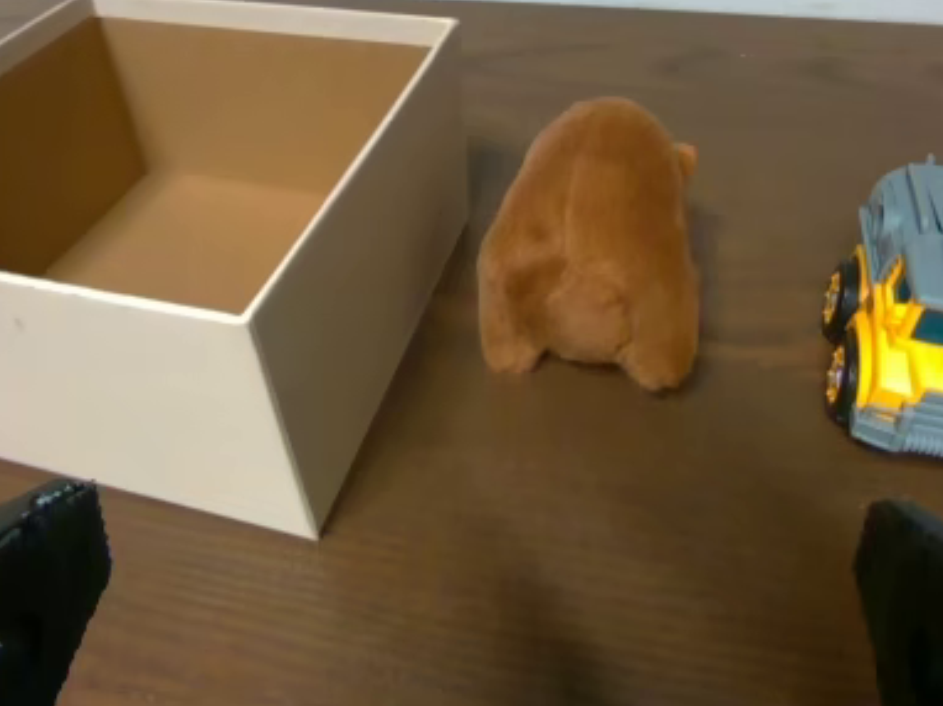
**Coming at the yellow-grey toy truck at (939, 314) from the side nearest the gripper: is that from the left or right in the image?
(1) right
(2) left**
(2)

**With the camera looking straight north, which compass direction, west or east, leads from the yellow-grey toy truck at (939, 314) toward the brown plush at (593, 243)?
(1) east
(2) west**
(2)

